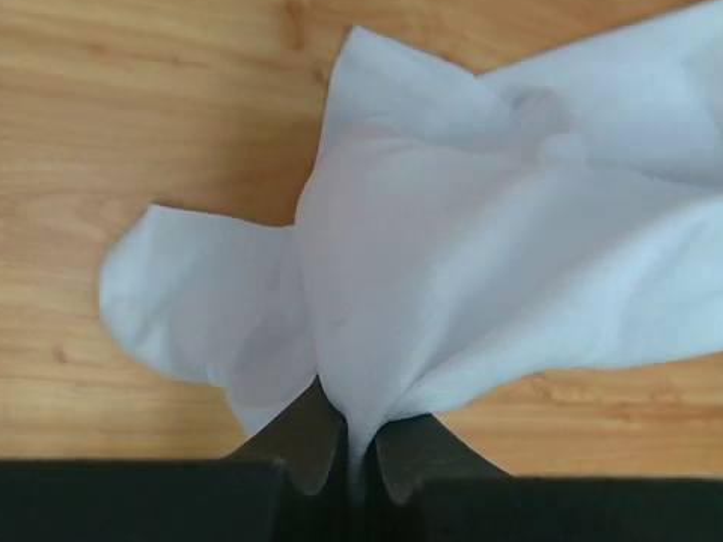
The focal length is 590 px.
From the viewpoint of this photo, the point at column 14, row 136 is 291 mm away.
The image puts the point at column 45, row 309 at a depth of 309 mm.
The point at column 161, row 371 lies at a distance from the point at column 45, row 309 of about 69 mm.
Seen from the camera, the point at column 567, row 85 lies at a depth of 368 mm.
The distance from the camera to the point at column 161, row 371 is 329 mm.
